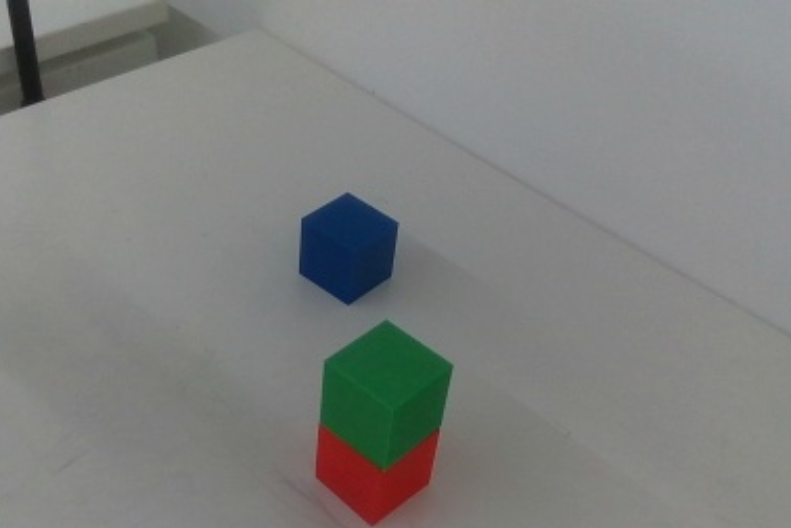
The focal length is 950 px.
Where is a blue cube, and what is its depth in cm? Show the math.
Pixel: (346, 246)
Opposite edges: (301, 220), (391, 274)
Size in pixels = sqrt((391 - 301)^2 + (274 - 220)^2) = 105 px
Actual size: about 7.7 cm
Depth = focal length * actual size / size in pixels = 950 * 7.7 / 105 = 69.7 cm
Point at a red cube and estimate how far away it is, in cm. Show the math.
Pixel: (375, 474)
Opposite edges: (317, 474), (430, 480)
Size in pixels = sqrt((430 - 317)^2 + (480 - 474)^2) = 113 px
Actual size: about 6.9 cm
Depth = focal length * actual size / size in pixels = 950 * 6.9 / 113 = 58.0 cm
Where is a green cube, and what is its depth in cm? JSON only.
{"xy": [388, 390], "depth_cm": 49.7}
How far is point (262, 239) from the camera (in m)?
0.726
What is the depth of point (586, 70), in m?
0.724
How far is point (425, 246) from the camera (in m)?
0.744
